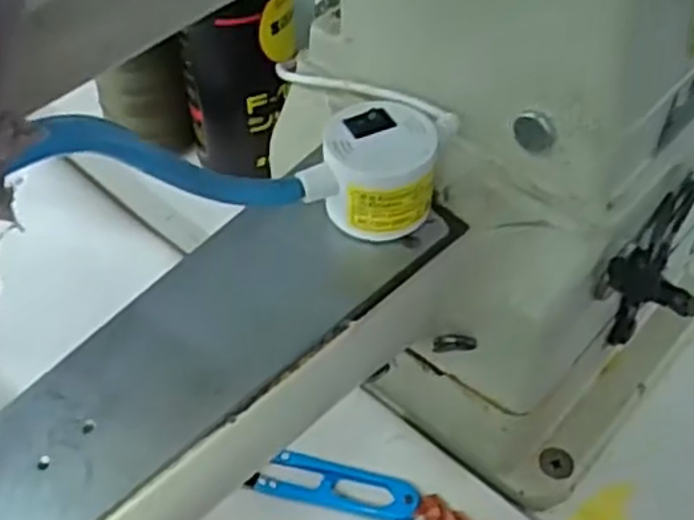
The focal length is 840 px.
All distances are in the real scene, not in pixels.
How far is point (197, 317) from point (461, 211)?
9.8 cm

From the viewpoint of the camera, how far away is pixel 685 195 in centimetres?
32.7

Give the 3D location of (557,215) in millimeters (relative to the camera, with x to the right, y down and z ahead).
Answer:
(71, -15, 285)

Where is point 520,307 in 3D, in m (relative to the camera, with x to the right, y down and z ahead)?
(0.061, 0.017, 0.298)

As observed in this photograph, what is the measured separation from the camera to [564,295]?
29.6cm

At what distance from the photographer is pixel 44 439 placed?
9.03 inches

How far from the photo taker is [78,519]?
0.709ft

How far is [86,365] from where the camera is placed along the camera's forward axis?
243mm

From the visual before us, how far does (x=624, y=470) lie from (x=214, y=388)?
9.02 inches

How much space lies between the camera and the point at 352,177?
0.856 ft

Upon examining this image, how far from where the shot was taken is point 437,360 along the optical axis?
0.357 m

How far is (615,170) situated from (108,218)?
0.308m

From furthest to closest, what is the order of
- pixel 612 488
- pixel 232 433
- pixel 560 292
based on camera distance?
1. pixel 612 488
2. pixel 560 292
3. pixel 232 433

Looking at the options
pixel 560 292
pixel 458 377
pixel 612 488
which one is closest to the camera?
pixel 560 292

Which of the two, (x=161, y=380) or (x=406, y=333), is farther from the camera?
(x=406, y=333)

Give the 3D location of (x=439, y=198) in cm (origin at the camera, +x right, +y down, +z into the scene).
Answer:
(3.2, -2.2, 29.4)

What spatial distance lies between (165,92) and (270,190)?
26.1cm

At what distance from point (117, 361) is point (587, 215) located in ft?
0.515

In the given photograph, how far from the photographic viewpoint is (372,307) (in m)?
0.265

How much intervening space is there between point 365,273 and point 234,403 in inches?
2.39

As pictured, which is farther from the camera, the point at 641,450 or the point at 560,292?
the point at 641,450

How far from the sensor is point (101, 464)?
225mm

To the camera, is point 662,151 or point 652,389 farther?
point 652,389
